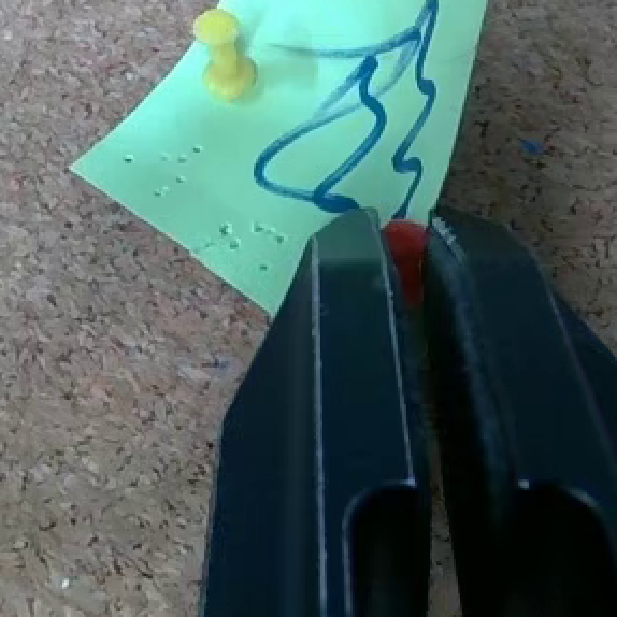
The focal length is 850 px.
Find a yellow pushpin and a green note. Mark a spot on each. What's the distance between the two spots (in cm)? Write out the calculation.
Yellow pushpin: at (226, 54), depth: about 11.8 cm
Green note: at (345, 5), depth: about 12.1 cm
Offset in the image plane: about 1.8 cm
Depth offset = 12.1 - 11.8 = 0.3 cm
Distance = sqrt(offset in the image plane^2 + depth offset^2) = sqrt(1.8^2 + 0.3^2) = 1.8 cm
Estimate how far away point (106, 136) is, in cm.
12.3
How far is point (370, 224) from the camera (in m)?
0.09
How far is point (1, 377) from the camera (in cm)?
10.7
